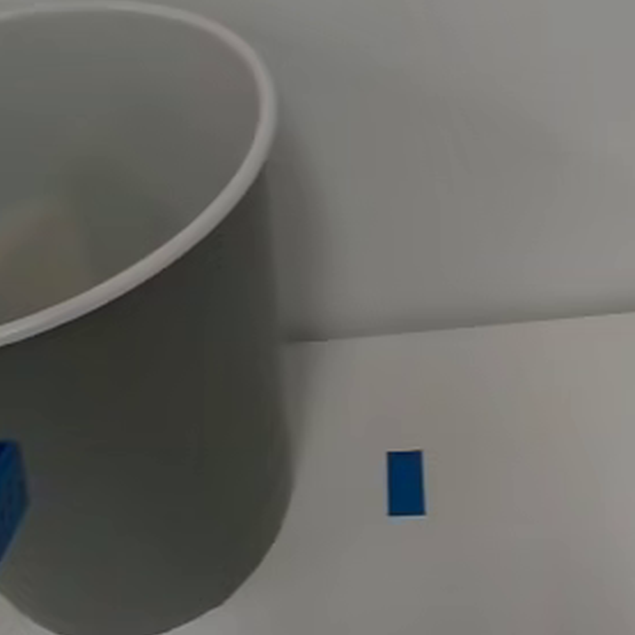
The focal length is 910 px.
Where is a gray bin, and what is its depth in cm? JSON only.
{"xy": [159, 448], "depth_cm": 32.2}
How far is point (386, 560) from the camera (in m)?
0.428
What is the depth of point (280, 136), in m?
0.456
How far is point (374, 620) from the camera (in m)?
0.406
